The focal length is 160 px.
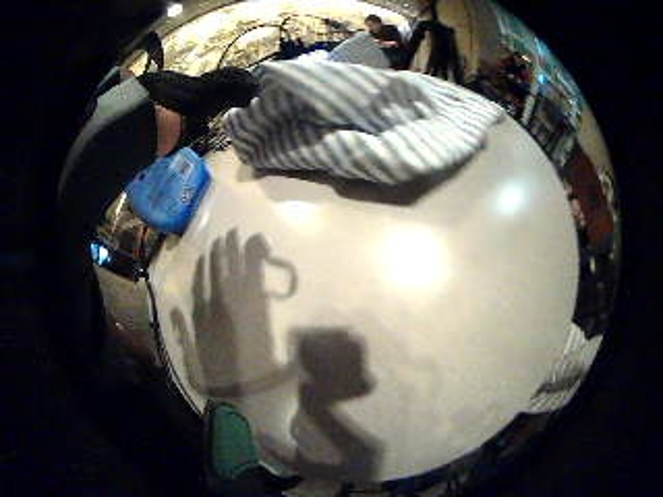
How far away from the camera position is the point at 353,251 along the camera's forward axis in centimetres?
9.9

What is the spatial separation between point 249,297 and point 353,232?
87mm

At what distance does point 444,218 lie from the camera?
96 mm

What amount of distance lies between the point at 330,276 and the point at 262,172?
142mm

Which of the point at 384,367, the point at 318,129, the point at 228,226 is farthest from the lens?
the point at 228,226

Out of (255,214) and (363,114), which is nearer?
(363,114)

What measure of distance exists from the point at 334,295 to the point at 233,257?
3.69 inches

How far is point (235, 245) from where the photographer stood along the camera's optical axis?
4.87 inches

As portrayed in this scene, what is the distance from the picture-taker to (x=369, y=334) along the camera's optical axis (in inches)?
3.00

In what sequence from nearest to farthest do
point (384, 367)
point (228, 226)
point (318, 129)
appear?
1. point (384, 367)
2. point (318, 129)
3. point (228, 226)

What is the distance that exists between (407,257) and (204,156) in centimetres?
40.0

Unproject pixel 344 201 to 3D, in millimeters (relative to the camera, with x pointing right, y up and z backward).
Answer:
(6, 28, -116)

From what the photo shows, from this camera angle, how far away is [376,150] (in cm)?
8.9

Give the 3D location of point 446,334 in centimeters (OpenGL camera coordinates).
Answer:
(6.1, -5.3, -6.6)

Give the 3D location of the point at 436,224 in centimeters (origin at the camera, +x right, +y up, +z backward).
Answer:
(6.8, 1.0, -9.5)

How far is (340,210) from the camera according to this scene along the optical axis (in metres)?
0.114

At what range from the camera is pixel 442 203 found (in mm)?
101

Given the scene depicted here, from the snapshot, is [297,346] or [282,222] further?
[282,222]

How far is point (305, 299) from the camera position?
9.2cm

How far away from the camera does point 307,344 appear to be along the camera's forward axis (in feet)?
0.261

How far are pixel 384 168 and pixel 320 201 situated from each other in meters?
0.055

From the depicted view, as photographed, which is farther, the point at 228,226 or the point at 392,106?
the point at 228,226

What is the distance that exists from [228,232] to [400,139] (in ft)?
0.542
